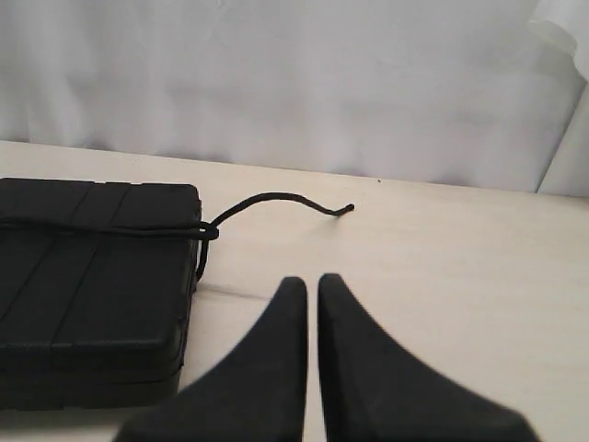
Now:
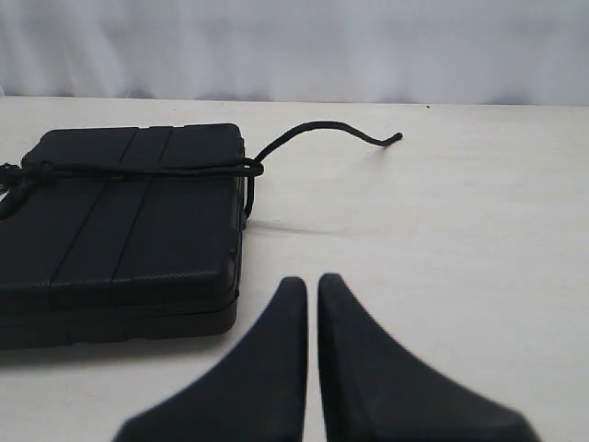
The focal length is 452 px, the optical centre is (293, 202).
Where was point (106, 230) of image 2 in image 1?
[50, 290]
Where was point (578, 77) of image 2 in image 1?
[513, 165]
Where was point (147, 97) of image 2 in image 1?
[107, 149]
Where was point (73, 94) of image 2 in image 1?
[28, 140]
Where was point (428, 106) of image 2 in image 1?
[379, 180]
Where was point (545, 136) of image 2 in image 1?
[483, 217]
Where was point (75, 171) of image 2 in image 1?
[24, 224]
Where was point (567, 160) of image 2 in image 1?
[502, 241]
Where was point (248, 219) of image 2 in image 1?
[199, 282]
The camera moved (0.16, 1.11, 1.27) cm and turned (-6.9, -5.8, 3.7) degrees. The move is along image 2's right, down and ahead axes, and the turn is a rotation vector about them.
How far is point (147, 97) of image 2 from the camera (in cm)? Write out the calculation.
Same point in image 1: (107, 149)
Lens distortion: small
With the camera's turn undone = (107, 149) rotated by (6.9, 5.8, -3.7) degrees = (151, 106)
Disparity in y = 106 - 97 = 9 px, too small to triangulate
Depth by eye ≈ 73.9 cm
